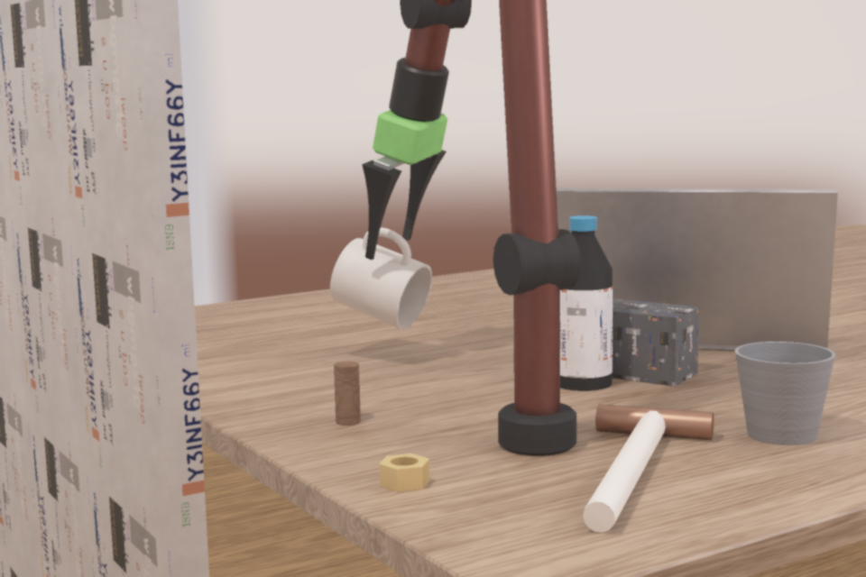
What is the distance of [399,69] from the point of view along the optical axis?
4.529 feet

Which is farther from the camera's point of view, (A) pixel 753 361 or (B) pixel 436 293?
(B) pixel 436 293

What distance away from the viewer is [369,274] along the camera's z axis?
1469 mm

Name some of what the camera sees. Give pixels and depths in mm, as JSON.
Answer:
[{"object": "mug", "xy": [382, 281], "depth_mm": 1462}, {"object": "nut", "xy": [404, 472], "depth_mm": 1058}]

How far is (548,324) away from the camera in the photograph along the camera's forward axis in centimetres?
114.1

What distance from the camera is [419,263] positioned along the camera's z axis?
58.25 inches

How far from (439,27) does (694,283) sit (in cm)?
44.3

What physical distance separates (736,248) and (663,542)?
61.7 cm

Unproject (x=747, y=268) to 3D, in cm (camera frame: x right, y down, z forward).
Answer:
(37.4, -2.4, 148.5)

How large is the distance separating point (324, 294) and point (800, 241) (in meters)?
0.800

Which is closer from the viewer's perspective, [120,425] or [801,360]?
[120,425]

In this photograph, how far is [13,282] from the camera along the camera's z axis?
3.062 feet

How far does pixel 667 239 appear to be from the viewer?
1490mm

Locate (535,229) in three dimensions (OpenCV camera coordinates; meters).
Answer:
(0.092, -0.053, 1.126)

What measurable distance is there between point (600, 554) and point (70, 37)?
0.515 m

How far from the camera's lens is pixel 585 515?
3.149 ft

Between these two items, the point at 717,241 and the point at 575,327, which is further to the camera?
the point at 717,241

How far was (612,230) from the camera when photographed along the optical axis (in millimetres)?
1500
